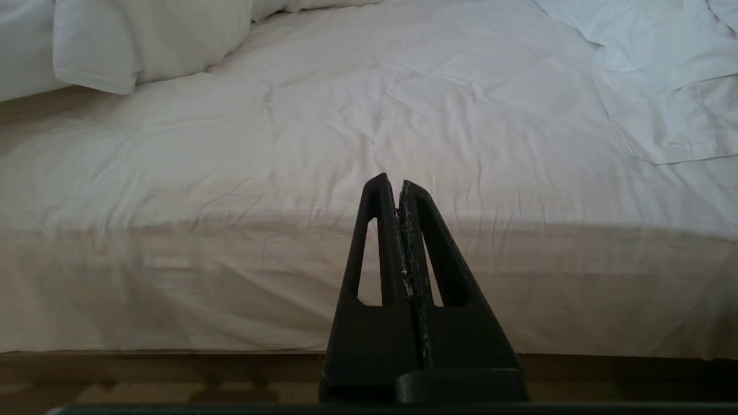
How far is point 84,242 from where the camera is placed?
1.425 ft

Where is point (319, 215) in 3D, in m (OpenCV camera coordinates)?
(-0.054, 0.008, 0.408)

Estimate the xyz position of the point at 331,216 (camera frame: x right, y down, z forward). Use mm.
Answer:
(-40, 10, 406)

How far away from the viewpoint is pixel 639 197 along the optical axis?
39.8 centimetres

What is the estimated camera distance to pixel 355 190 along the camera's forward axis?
416mm

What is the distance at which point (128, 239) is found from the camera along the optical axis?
1.414 feet

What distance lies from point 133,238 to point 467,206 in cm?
37.9

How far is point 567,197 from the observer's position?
0.40m

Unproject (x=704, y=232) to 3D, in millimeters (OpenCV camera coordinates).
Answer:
(351, 26, 388)

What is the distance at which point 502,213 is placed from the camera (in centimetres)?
39.6

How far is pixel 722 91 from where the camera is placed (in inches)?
16.81

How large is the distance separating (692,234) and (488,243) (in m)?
0.21

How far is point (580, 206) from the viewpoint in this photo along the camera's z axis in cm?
39.4

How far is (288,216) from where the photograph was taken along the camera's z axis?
0.41 m
